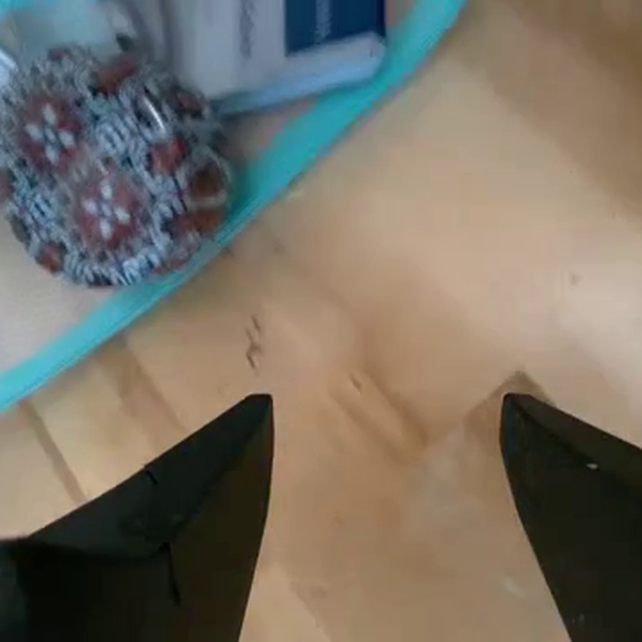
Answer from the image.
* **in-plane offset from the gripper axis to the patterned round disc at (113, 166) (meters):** 0.07 to the left / 0.04 up
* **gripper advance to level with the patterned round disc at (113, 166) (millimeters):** 57
